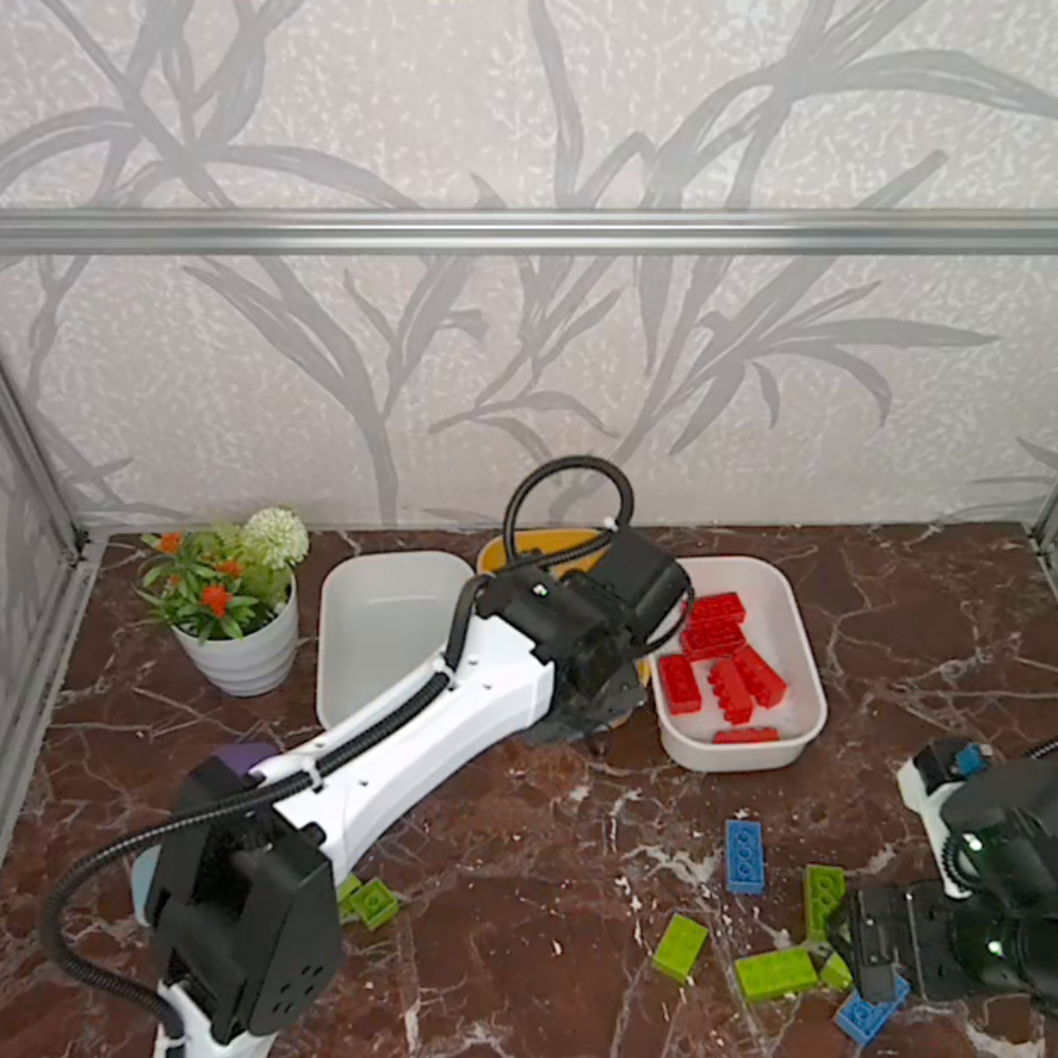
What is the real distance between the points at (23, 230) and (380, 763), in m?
0.710
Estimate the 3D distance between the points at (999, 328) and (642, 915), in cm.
70.4
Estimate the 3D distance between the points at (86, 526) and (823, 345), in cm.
88.5
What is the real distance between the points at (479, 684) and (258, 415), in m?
0.681
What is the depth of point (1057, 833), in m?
0.477
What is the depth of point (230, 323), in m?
1.058
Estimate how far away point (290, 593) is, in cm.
102.9
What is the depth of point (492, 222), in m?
0.958
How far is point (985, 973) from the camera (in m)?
0.567
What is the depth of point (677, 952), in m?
0.895
